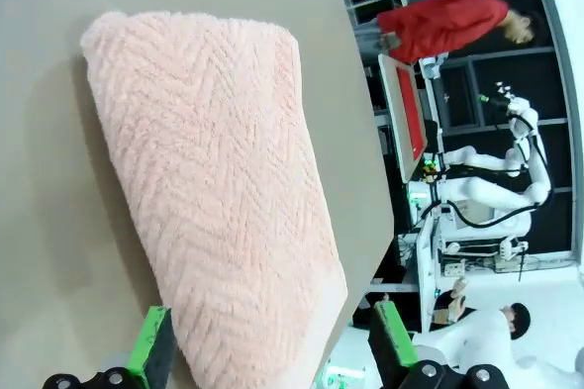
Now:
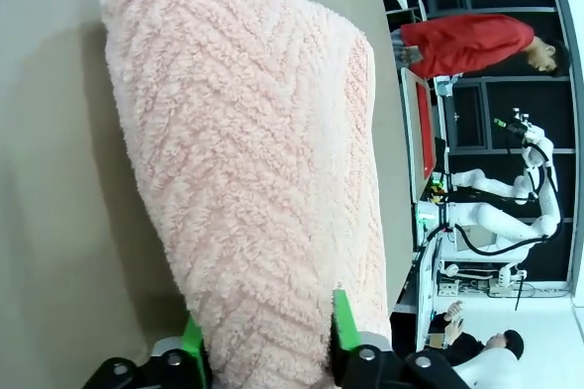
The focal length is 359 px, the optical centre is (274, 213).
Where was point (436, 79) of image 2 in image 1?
[421, 63]
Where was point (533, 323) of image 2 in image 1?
[540, 294]
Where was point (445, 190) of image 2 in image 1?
[438, 169]
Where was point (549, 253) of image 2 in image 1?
[552, 226]
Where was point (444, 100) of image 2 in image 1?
[433, 82]
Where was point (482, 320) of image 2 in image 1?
[488, 295]
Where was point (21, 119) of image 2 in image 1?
[39, 120]
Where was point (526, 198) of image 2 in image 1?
[518, 169]
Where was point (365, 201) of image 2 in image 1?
[296, 162]
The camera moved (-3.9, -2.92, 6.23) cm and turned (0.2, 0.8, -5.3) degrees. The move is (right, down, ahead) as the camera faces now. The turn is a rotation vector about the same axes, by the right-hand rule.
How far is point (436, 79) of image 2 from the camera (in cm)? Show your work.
Match in image 1: (421, 63)
Lens distortion: too large to triangulate
Estimated depth ≈ 322.1 cm
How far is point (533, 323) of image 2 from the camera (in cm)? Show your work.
Match in image 1: (540, 294)
Lens distortion: too large to triangulate
Estimated depth ≈ 334.4 cm
